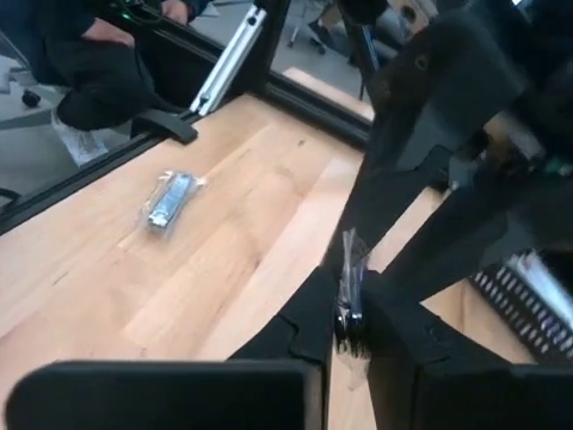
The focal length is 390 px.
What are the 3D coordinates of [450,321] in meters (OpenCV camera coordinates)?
(0.145, 0.095, 0.331)

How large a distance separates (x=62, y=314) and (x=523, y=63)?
0.848 ft

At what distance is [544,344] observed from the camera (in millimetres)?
316

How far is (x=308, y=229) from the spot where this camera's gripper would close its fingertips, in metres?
0.255

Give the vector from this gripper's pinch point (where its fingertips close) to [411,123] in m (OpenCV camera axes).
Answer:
(0.019, -0.047, 0.008)

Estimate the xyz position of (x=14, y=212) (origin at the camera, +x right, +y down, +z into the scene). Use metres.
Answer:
(-0.185, -0.002, 0.277)

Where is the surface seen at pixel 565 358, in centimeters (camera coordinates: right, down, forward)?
(23.2, 12.0, 30.2)

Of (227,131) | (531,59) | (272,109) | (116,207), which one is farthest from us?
(272,109)

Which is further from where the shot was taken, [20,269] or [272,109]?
[272,109]

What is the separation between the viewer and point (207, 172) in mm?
380

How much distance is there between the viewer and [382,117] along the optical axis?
0.144m

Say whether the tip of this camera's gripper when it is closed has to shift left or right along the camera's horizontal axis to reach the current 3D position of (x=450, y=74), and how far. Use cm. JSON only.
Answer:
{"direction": "right", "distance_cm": 2.7}

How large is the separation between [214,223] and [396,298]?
26.1 centimetres

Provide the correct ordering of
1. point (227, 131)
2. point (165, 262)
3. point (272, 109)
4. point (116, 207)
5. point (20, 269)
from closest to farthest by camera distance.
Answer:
point (20, 269) < point (165, 262) < point (116, 207) < point (227, 131) < point (272, 109)

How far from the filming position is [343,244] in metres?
0.117

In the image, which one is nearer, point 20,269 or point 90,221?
point 20,269

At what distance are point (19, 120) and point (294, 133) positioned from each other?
1.430 m

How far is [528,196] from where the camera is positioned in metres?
0.113

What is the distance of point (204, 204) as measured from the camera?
0.344 meters

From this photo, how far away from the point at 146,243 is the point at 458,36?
25.3cm

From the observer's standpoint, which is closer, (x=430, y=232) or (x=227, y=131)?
(x=430, y=232)

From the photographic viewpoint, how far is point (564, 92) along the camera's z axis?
0.112m

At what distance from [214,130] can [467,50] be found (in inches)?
14.39

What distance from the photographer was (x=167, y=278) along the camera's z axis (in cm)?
27.5

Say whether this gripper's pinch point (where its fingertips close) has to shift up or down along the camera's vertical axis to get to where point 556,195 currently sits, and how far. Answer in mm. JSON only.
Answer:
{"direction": "up", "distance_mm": 25}

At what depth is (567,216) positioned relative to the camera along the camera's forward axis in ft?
0.360

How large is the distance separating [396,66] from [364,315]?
0.085 m
